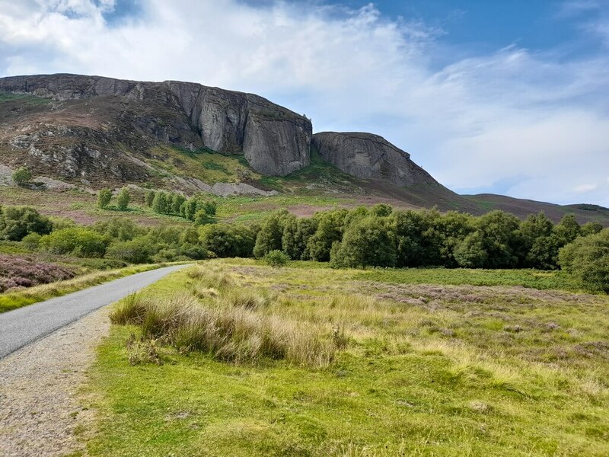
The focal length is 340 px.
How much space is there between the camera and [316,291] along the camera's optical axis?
1141 inches

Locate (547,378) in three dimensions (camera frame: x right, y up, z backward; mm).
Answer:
(7026, -4321, -9867)

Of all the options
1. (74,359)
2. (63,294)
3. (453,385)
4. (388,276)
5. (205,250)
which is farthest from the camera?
(205,250)

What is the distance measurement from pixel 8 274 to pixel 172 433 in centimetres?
2270

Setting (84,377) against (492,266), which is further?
(492,266)

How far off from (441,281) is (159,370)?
38.2m

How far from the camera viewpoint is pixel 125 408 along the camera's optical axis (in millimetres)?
5293

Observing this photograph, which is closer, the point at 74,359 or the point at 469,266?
the point at 74,359

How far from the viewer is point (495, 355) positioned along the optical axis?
43.4ft

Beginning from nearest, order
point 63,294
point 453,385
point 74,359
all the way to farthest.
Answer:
point 74,359, point 453,385, point 63,294

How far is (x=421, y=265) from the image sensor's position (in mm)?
66312

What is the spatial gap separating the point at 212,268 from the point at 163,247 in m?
33.1

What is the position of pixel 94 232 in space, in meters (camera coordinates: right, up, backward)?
(-31.79, -0.63, -51.59)

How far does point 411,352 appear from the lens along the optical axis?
38.8 feet

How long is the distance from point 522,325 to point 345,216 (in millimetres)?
54833

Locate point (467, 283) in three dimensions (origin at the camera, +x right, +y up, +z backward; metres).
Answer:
(18.75, -6.37, -39.41)

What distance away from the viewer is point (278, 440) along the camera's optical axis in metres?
4.69

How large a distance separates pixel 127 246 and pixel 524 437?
57.2 meters

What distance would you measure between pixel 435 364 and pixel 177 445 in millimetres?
8243

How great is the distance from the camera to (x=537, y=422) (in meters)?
7.02

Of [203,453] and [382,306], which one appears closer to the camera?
[203,453]

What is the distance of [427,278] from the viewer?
141 feet

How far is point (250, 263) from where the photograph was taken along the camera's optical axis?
63.4 metres
